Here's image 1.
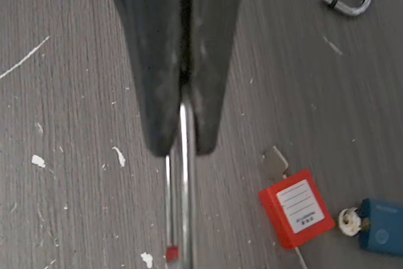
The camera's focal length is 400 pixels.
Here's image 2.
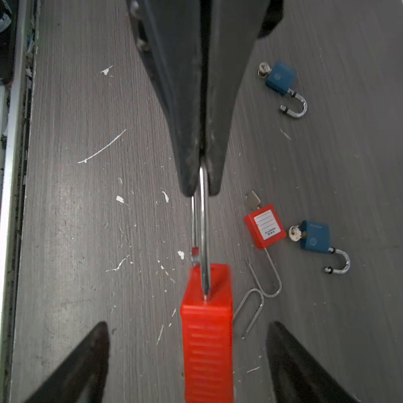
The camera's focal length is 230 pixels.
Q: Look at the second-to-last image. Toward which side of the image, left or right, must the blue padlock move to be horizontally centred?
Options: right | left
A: left
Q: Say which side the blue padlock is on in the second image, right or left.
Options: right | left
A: right
